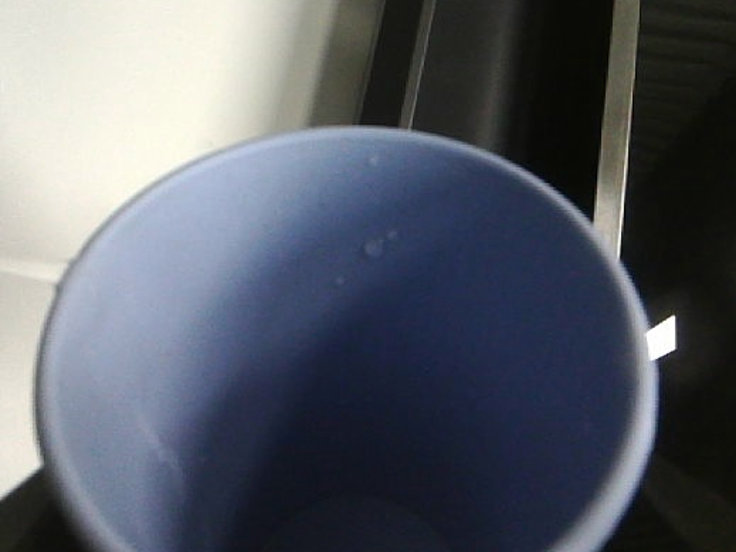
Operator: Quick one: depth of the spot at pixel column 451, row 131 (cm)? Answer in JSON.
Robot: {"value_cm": 36.3}
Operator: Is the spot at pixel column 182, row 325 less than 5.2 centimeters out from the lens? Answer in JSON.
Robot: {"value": false}
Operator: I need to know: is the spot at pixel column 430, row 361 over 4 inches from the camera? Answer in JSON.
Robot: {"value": true}
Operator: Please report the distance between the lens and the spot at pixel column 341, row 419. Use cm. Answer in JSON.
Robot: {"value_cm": 17.2}
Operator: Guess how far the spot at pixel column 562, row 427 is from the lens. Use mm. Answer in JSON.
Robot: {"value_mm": 104}
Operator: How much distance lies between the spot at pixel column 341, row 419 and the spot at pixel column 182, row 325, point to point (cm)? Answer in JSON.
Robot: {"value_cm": 5.7}
